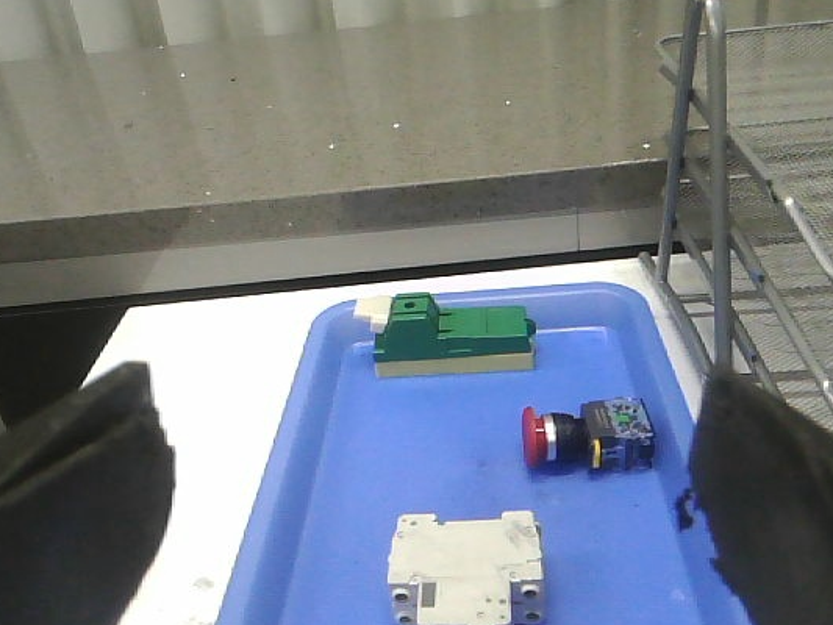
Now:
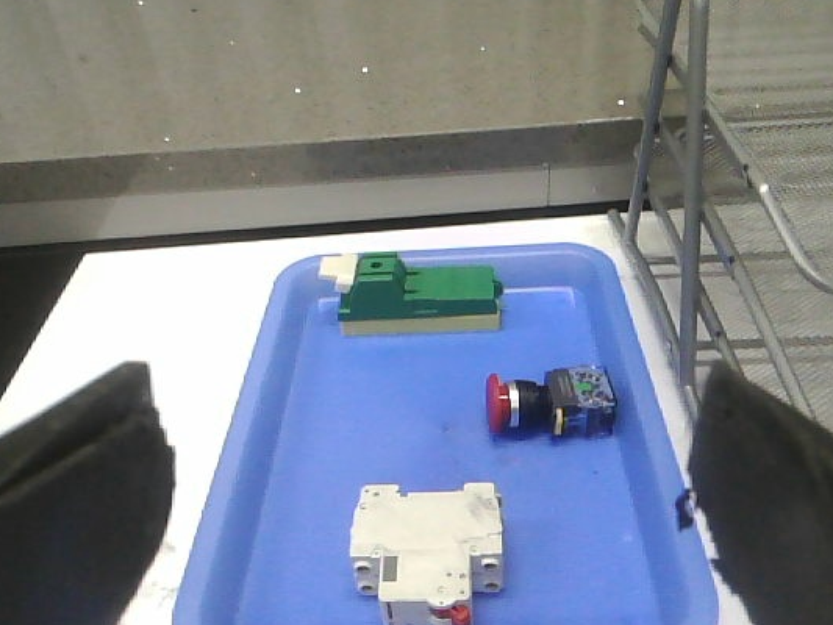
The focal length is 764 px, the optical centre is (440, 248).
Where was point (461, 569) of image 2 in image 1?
[501, 594]
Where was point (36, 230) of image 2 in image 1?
[82, 285]
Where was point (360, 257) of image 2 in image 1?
[394, 298]
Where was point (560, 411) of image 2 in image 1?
[597, 443]
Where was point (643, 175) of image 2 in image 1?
[671, 210]
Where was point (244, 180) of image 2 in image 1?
[281, 230]
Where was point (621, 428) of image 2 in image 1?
[660, 461]
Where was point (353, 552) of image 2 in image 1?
[391, 579]
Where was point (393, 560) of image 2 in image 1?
[431, 586]
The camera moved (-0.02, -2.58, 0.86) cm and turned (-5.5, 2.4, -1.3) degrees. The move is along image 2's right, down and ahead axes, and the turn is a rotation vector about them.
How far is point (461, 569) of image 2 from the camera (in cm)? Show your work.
Same point in image 1: (501, 594)
Lens distortion: small
Without the rotation = (501, 594) rotated by (5.5, -2.4, 1.3) degrees = (460, 509)
Shift in y = 509 - 569 = -60 px
Pixels from centre = 509 - 248 = 261 px
Depth = (focal length * move down - pixels from centre * move ahead) / shift = (764 * (-2.58) - 261 * 0.86) / (-60) = (-1971.12 - 224.46) / (-60) = -2195.58 / (-60) = 36.6 cm
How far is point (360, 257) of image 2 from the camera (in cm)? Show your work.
Same point in image 1: (394, 298)
Lens distortion: small
Without the rotation = (394, 298) rotated by (5.5, -2.4, 1.3) degrees = (362, 223)
Shift in y = 223 - 257 = -34 px
Pixels from centre = 223 - 248 = -25 px
Depth = (focal length * move down - pixels from centre * move ahead) / shift = (764 * (-2.58) - (-25) * 0.86) / (-34) = (-1971.12 - (-21.5)) / (-34) = -1949.62 / (-34) = 57.3 cm
